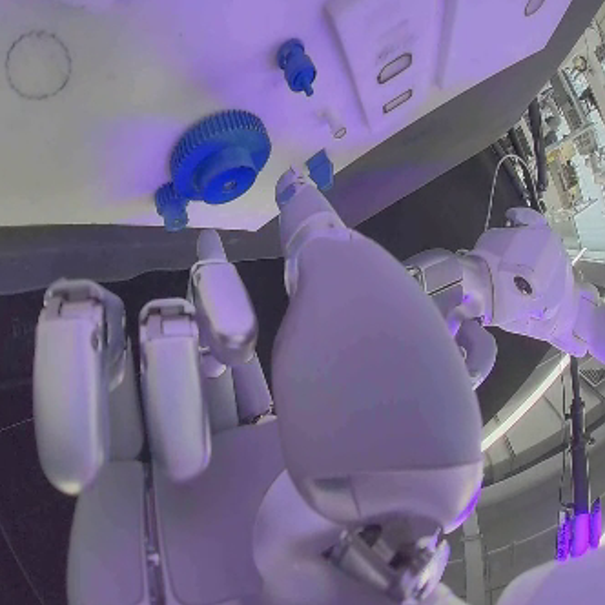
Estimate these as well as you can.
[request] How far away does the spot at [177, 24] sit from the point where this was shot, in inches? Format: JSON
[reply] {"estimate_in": 2.1}
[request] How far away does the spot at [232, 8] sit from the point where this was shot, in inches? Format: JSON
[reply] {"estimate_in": 2.3}
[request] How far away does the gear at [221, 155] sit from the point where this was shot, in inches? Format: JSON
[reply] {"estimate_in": 4.4}
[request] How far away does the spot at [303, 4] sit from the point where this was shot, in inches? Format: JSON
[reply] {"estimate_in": 2.7}
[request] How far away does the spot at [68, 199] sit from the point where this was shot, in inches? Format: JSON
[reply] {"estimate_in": 3.5}
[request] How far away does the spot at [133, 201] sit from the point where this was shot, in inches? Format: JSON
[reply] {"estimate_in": 5.0}
